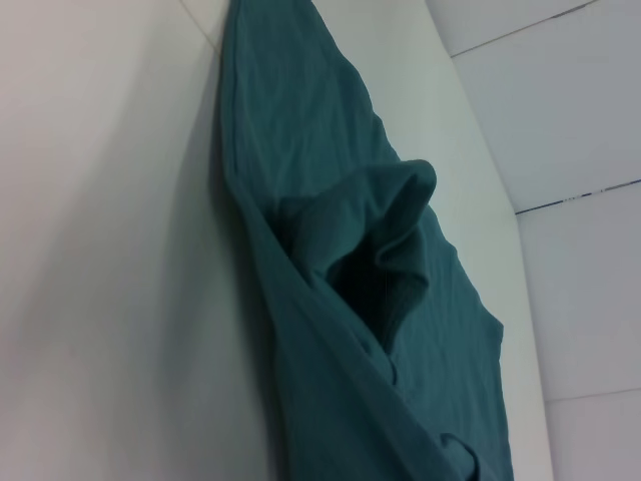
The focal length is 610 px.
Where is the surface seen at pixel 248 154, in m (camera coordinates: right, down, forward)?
(-0.033, -0.046, 0.309)

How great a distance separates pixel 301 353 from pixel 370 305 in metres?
0.09

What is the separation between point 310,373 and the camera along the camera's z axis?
0.862 feet

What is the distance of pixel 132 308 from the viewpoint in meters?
0.22

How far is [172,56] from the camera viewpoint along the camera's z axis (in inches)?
10.88

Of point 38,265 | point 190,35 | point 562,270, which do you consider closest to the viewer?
point 38,265

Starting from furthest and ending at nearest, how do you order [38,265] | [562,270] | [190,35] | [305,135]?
[562,270] > [305,135] > [190,35] > [38,265]

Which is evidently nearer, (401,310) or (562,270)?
(401,310)

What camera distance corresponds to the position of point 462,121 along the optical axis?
89.6 centimetres

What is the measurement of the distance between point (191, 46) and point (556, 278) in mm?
903

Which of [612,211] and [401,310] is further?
[612,211]

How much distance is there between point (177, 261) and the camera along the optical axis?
0.24 metres

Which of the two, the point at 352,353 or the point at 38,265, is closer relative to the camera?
the point at 38,265

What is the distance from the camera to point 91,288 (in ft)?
0.66

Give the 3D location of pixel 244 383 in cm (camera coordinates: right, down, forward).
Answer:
(-3.0, 6.0, 26.4)

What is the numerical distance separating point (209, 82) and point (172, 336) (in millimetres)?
133

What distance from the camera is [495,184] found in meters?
1.02

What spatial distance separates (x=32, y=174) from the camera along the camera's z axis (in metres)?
0.19

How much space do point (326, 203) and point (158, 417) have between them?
5.07 inches

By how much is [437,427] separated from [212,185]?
0.929 feet

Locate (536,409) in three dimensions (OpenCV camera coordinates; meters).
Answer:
(0.314, 0.233, 0.872)

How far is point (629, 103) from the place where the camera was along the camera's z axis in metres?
0.95

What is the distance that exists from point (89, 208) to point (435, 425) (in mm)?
338
